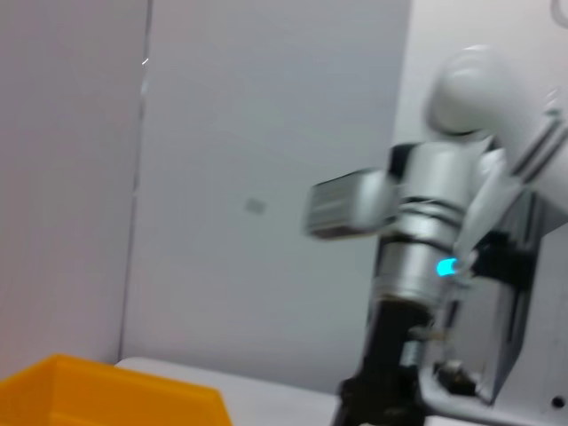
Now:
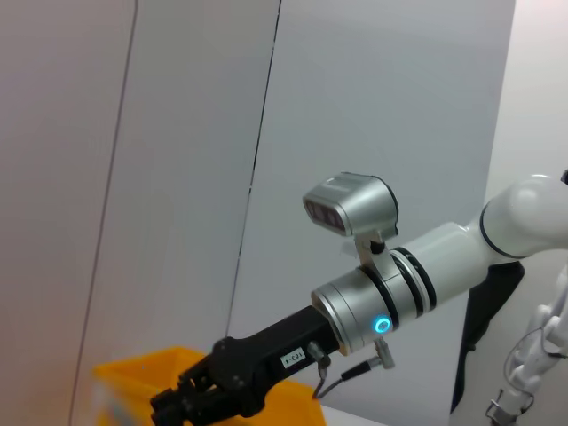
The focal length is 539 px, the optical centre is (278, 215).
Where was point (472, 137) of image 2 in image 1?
[377, 78]
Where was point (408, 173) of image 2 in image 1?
[312, 121]
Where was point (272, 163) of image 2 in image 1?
[160, 115]
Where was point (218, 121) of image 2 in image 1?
[87, 72]
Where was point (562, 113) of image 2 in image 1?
[458, 34]
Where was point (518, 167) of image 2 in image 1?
[418, 92]
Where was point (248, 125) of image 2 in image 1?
[127, 72]
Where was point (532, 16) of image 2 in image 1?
out of view
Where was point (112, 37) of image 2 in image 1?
out of view
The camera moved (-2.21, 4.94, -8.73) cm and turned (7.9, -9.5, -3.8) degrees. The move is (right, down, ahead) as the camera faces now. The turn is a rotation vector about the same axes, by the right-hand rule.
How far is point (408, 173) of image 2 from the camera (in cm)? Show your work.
Same point in image 1: (312, 121)
Lens distortion: small
With the camera's turn undone = (312, 121) rotated by (-7.9, 9.5, 3.8) degrees = (406, 200)
Parallax in y = 200 - 173 = 27 px
Pixels from centre = 200 - 215 = -15 px
Depth = (focal length × move down - pixels from centre × move ahead) / parallax = (539 × 4.94 - (-15) × (-8.73)) / 27 = (2662.66 - 130.95) / 27 = 2531.71 / 27 = 93.8 cm
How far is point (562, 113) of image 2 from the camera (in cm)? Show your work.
Same point in image 1: (458, 34)
Lens distortion: small
With the camera's turn undone = (458, 34) rotated by (-7.9, 9.5, 3.8) degrees = (565, 119)
Parallax in y = 119 - 113 = 6 px, too small to triangulate
Depth by eye ≈ 243.9 cm
